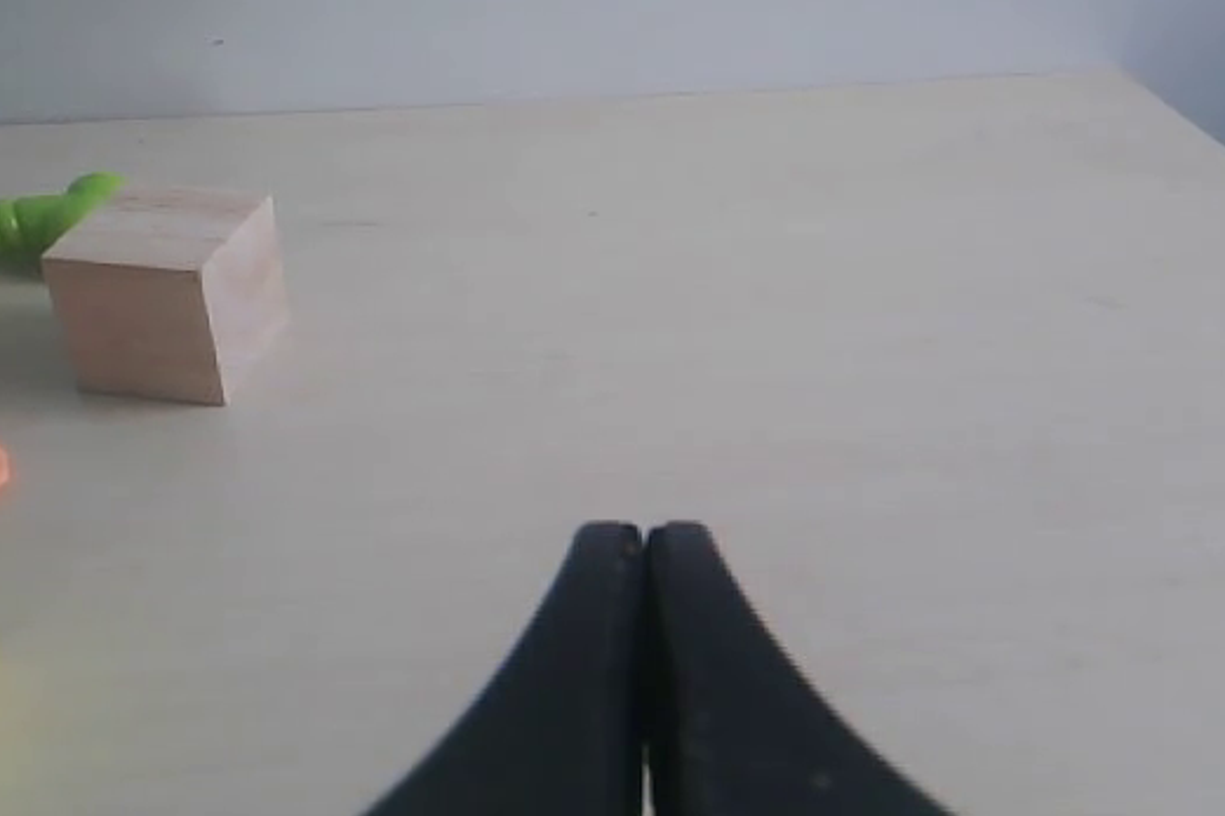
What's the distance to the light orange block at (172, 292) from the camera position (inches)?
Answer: Approx. 16.4 inches.
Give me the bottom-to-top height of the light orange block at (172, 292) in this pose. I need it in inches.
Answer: Approx. 2.4 inches.
